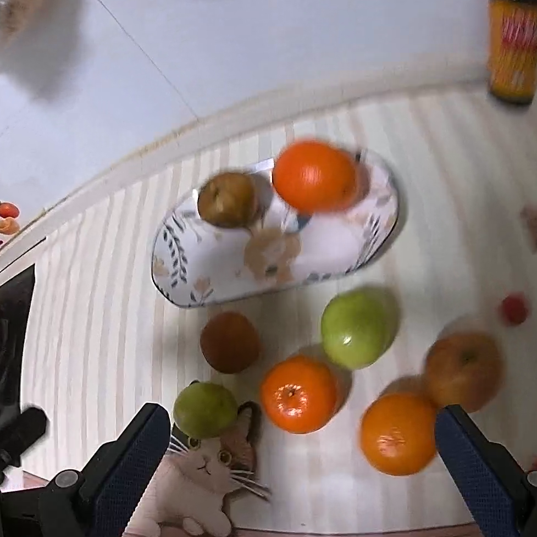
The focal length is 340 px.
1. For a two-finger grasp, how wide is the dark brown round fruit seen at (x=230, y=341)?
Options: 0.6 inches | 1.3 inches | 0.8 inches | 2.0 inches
2.0 inches
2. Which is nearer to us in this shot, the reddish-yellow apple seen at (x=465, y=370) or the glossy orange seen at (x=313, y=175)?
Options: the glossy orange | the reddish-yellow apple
the reddish-yellow apple
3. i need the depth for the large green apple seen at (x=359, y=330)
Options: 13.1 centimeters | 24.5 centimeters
24.5 centimeters
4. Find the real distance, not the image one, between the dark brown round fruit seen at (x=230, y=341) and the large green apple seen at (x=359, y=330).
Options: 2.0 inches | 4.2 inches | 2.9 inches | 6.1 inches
4.2 inches
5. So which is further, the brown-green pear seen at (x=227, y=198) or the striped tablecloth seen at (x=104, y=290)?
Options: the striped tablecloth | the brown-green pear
the striped tablecloth
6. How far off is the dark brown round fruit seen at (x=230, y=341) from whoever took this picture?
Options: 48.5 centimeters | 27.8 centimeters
27.8 centimeters
